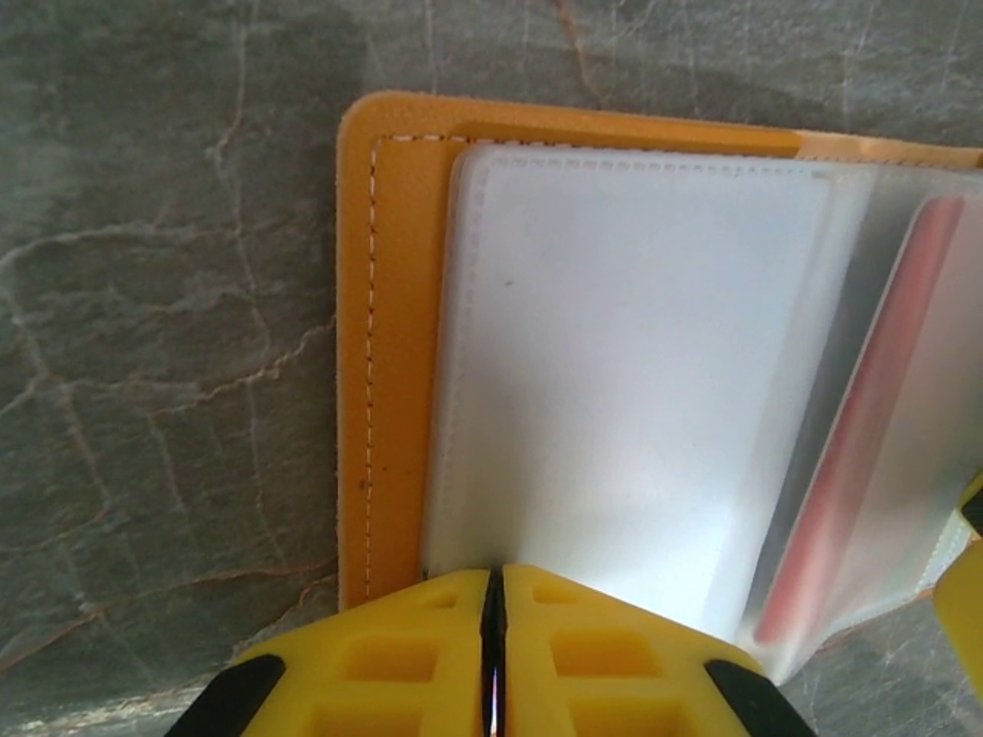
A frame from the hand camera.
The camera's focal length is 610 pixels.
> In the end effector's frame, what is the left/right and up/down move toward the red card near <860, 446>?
right: 66 mm, then up: 13 mm
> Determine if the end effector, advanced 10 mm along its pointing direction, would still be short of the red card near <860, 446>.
yes
